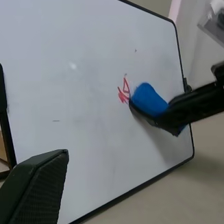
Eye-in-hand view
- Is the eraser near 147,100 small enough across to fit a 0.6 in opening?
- no
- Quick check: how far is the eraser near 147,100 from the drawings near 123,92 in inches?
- ~1.0 in
